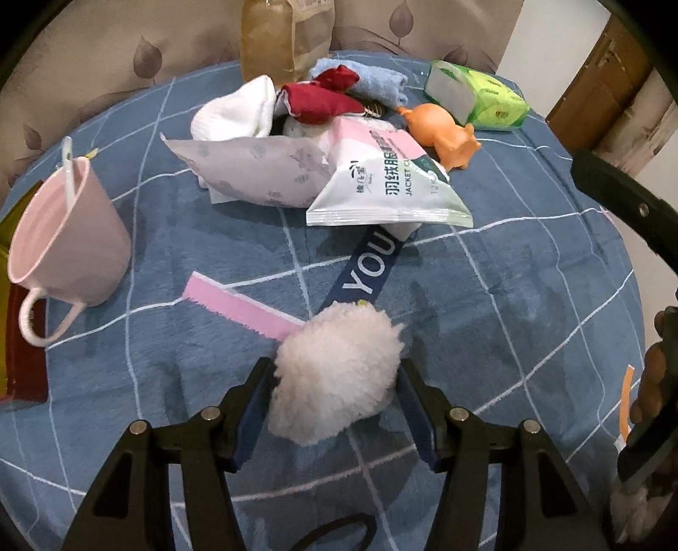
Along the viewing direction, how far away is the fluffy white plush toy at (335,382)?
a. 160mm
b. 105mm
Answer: b
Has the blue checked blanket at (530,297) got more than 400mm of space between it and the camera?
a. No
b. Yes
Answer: a
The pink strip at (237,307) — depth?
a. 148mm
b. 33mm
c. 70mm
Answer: a
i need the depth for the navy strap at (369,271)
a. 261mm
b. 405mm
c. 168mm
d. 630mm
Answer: c
